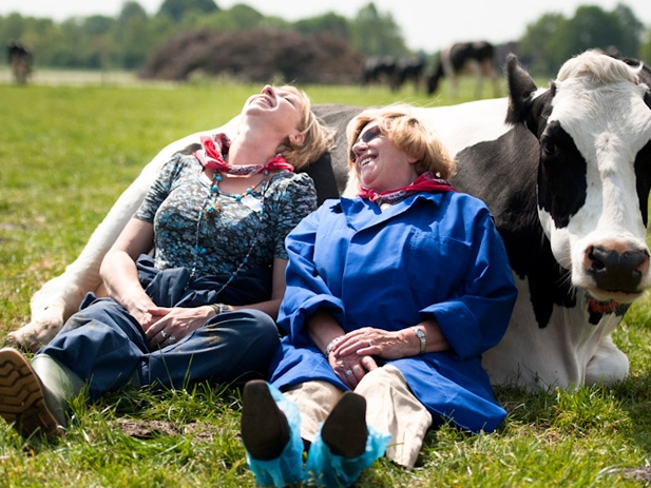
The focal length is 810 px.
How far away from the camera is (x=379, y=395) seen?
324cm

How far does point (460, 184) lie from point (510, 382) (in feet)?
3.78

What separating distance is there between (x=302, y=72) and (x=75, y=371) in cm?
6182

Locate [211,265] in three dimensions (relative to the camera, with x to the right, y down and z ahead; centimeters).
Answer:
(-60, 11, 424)

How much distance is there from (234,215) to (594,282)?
1.83 metres

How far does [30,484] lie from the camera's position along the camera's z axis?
2.84 metres

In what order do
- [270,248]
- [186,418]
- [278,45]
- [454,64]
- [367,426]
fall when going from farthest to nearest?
[278,45] > [454,64] > [270,248] > [186,418] > [367,426]

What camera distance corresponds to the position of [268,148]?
4511 millimetres

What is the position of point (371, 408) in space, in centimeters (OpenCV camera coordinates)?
(18, 65, 320)

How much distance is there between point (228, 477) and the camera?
116 inches

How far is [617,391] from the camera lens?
170 inches

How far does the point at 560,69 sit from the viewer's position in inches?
157

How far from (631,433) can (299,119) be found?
2426 mm

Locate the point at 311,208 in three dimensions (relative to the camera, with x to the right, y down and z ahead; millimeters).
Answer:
(-74, -193, 4362)

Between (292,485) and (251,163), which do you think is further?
(251,163)

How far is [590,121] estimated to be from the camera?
3.69 meters

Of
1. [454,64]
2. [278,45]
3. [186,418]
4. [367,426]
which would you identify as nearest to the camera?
[367,426]

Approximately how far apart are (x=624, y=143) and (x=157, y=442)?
238cm

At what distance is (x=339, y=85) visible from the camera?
2278 inches

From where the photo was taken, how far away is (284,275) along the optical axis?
4.16 m

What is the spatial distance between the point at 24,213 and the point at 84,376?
5371 millimetres

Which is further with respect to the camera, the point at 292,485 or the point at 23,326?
the point at 23,326

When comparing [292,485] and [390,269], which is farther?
[390,269]
